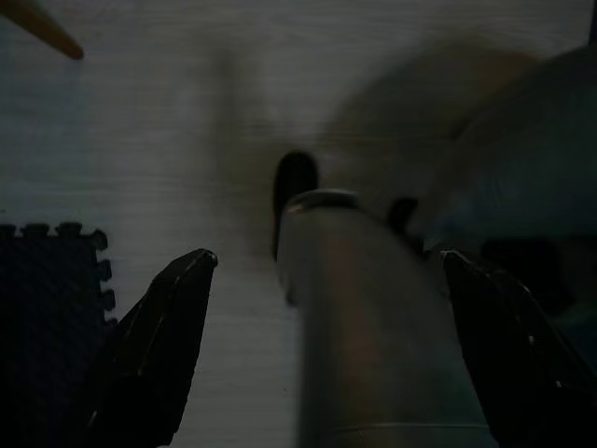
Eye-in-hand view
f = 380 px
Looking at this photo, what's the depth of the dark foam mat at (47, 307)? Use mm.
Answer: 628 millimeters.
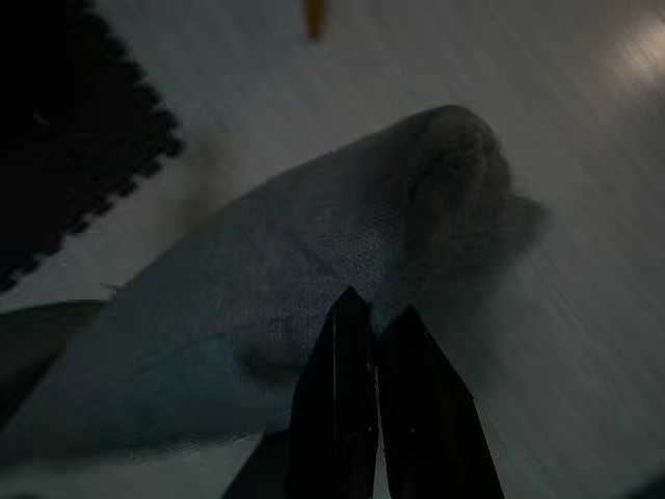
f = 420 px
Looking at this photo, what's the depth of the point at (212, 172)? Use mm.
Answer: 666 millimeters.
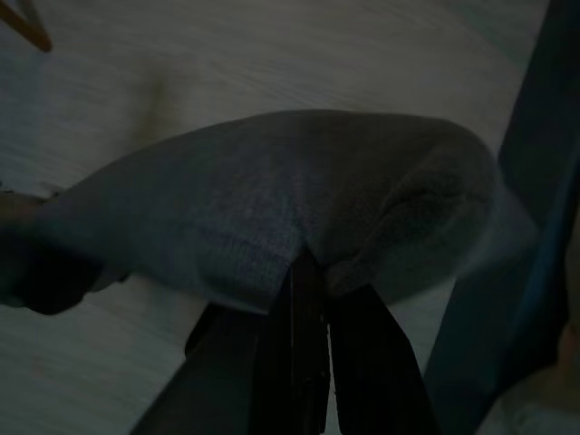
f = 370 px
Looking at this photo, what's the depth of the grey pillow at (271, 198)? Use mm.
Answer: 110 millimeters.
